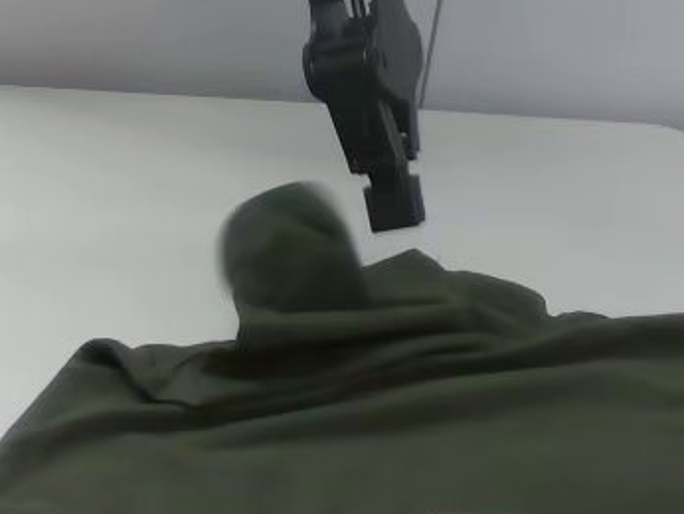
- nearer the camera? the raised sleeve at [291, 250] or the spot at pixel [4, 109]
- The raised sleeve at [291, 250].
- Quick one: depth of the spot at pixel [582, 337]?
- 58.2 centimetres.
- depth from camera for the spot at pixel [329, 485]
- 46.9 centimetres.
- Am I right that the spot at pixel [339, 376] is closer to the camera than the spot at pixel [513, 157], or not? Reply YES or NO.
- YES.
